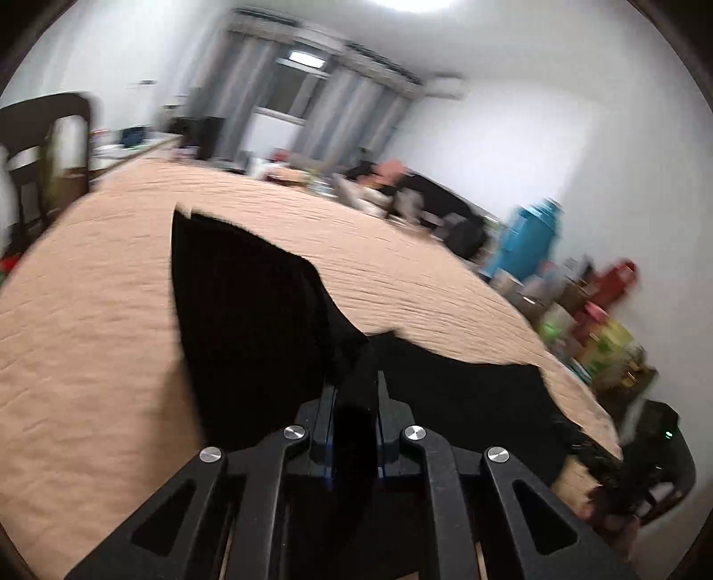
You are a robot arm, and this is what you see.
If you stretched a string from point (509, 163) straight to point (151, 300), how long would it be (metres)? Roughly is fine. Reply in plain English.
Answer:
approx 3.3 metres
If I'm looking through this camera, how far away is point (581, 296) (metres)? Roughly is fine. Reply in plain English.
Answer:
Estimated at 0.7 metres.
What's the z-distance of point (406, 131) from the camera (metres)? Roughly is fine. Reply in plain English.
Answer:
Somewhere near 3.8 metres.
